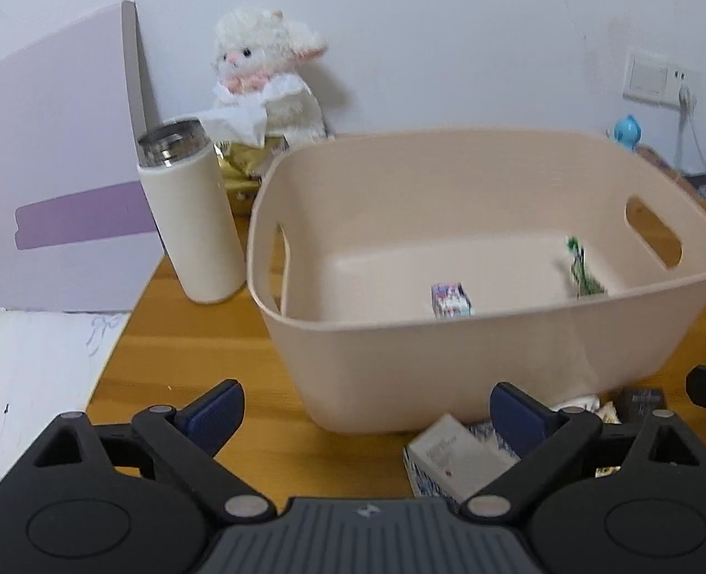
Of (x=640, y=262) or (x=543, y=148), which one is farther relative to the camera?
(x=543, y=148)

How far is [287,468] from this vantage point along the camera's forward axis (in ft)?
0.791

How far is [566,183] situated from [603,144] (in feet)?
0.175

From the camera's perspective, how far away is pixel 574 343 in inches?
7.19

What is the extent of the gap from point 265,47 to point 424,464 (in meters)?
0.489

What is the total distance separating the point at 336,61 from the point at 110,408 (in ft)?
1.770

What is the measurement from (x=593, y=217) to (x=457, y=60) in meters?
0.348

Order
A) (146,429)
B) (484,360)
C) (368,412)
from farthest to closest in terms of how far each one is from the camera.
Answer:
(368,412) → (484,360) → (146,429)

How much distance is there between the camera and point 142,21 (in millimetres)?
492

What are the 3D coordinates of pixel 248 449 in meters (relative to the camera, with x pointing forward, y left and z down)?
(0.252, 0.070, 0.107)

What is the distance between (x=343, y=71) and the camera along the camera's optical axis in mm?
565

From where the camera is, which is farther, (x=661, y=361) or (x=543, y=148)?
(x=543, y=148)

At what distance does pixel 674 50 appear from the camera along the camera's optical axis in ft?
1.510

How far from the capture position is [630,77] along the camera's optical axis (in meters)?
0.512

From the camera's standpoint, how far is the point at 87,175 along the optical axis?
569mm

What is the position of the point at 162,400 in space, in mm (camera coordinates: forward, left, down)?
(284, 146, 86)

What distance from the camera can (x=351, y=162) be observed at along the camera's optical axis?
32.6 centimetres

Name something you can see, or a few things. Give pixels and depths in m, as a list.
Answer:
- small printed box [451, 300]: 0.301 m
- green packet [581, 272]: 0.297 m
- white flask [191, 220]: 0.304 m
- beige plastic bin [479, 347]: 0.177 m
- white box [451, 455]: 0.200 m
- plush lamb [263, 76]: 0.471 m
